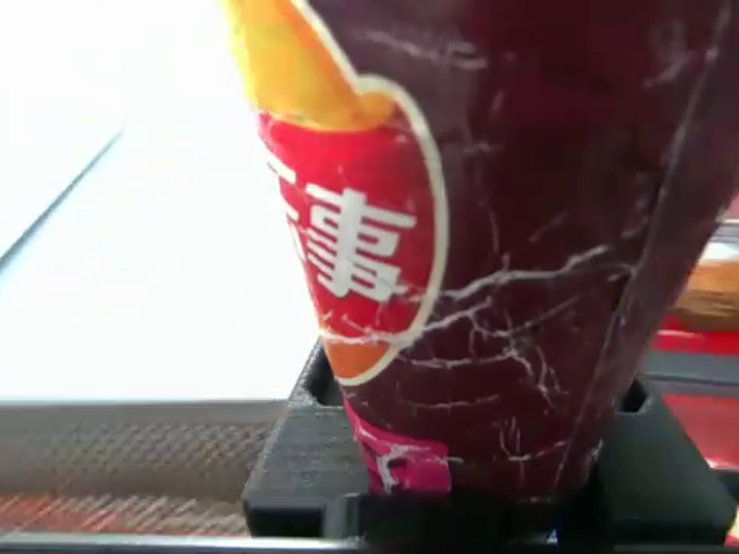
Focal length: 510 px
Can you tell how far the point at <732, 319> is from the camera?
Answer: Around 23.7 cm.
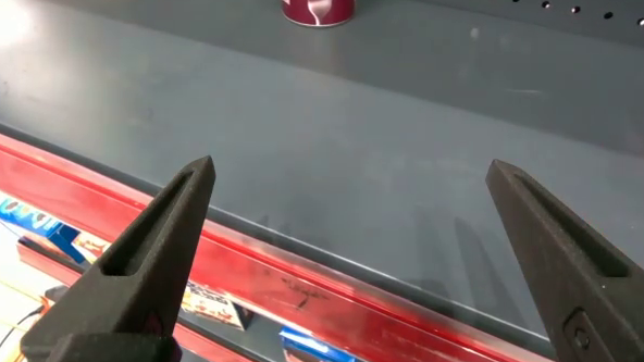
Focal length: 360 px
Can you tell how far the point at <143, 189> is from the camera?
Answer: Around 21.8 cm.
